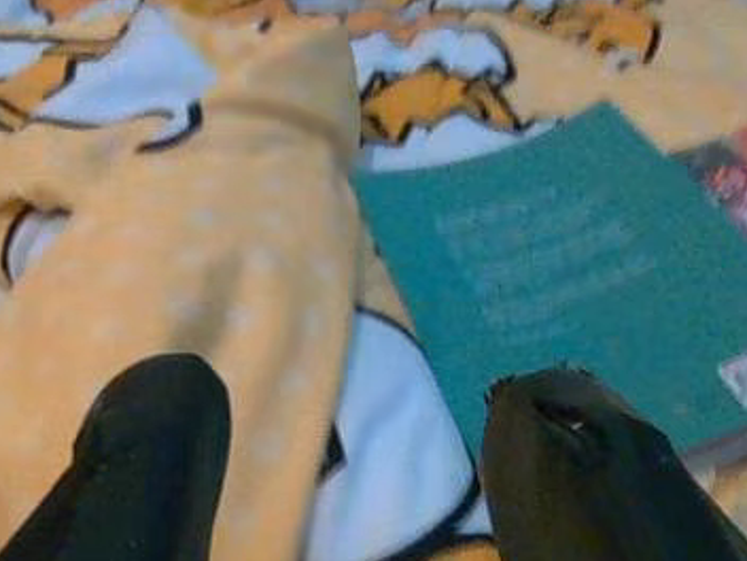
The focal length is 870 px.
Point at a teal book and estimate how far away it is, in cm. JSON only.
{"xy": [601, 283], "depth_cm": 34.8}
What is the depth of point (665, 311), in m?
0.329
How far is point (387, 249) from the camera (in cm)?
37.9
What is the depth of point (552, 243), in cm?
37.0
